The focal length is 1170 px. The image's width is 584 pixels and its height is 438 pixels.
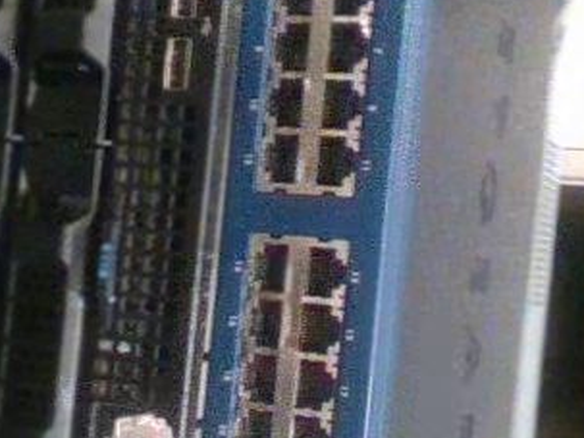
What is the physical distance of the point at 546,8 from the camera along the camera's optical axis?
479 mm

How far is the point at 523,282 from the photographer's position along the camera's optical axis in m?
0.490

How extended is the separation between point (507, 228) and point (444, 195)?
0.373ft

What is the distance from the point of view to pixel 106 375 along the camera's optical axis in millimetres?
298

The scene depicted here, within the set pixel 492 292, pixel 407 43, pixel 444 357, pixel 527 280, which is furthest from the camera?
pixel 527 280

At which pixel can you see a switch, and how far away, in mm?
(328, 207), 293 mm

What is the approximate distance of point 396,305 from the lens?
30.3 centimetres

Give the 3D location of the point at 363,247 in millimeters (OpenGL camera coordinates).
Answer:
(17, -7, -290)

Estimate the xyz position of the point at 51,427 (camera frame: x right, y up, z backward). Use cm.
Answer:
(-6.2, -5.4, -29.8)

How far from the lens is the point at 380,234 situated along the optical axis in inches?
11.38

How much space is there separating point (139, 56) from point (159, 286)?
0.193 feet

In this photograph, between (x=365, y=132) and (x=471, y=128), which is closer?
(x=365, y=132)

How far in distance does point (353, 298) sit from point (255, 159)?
0.043 metres

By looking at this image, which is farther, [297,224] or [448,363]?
[448,363]

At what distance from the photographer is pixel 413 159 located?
306 millimetres

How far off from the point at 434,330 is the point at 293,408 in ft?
0.223

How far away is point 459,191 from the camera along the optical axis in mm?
360

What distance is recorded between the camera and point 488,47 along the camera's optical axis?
1.251ft
